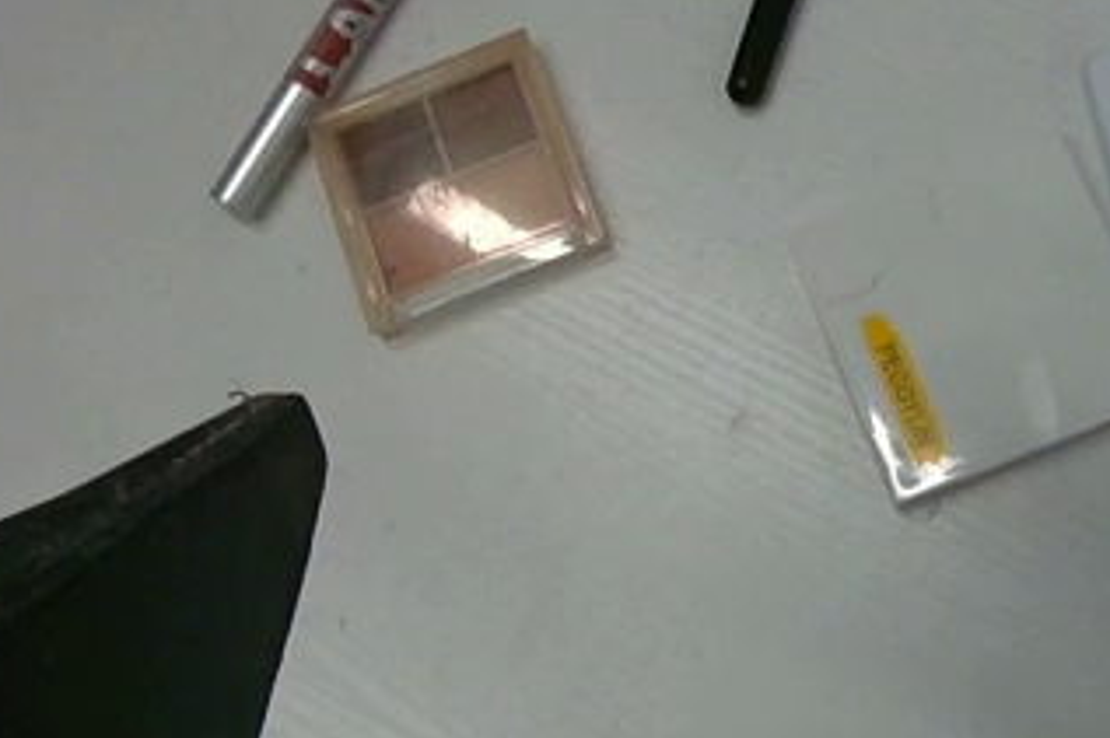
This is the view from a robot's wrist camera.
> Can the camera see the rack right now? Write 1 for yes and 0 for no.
0
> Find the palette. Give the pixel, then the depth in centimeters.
<456, 173>, 37.7 cm
